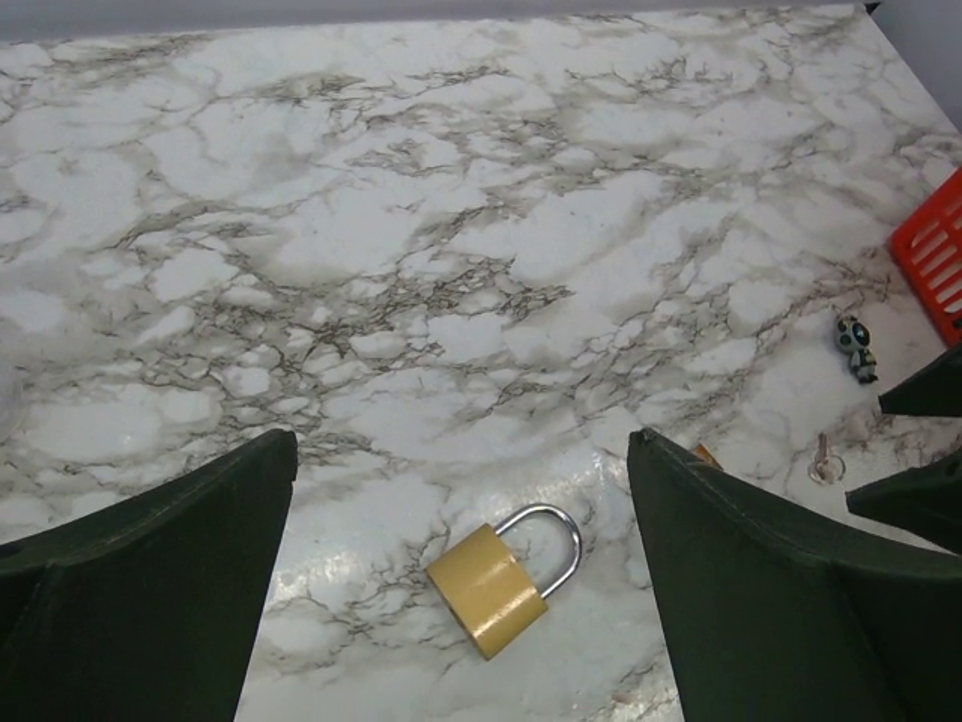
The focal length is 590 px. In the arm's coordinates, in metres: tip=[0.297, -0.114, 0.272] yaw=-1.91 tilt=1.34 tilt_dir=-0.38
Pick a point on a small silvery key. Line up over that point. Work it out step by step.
Small silvery key: at (824, 459)
Going straight down, the gripper lands at: (400, 574)
Gap right in the image ≈ 0.331 m
Gap up in the image ≈ 0.095 m
Image right, in the arm's axes = (cos(yaw), sin(yaw)) = (cos(-1.91), sin(-1.91)) = (-0.333, -0.943)
Image up, in the arm's axes = (-sin(yaw), cos(yaw)) = (0.943, -0.333)
Move = gap right × image right + gap up × image up = 0.331 × (-0.333, -0.943) + 0.095 × (0.943, -0.333) = (-0.021, -0.344) m
New position = tip + move = (0.297, -0.114) + (-0.021, -0.344) = (0.276, -0.458) m
Distance to move = √((-0.021)² + (-0.344)²) = 0.345 m
Lined up to begin with (within 0.02 m)? 0.345 ≥ 0.02, so no
